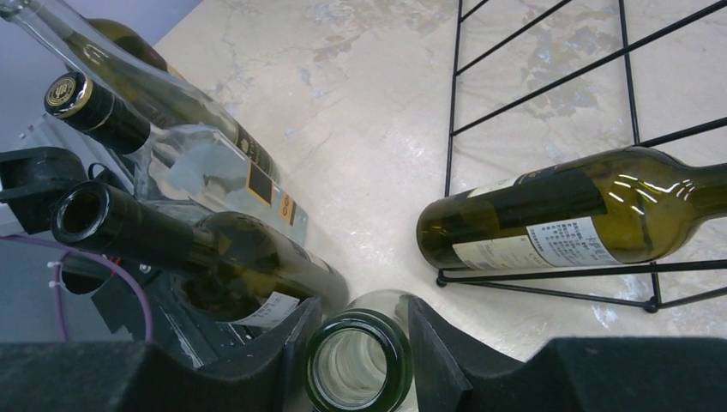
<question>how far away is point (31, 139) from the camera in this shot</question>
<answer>approx. 61.2 cm</answer>
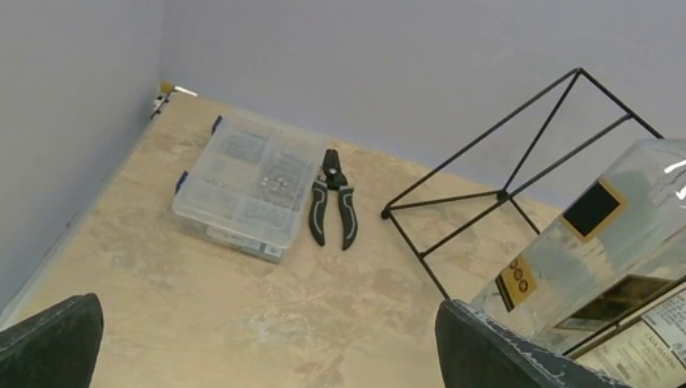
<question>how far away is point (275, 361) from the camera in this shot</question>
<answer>approx. 53.2 cm</answer>
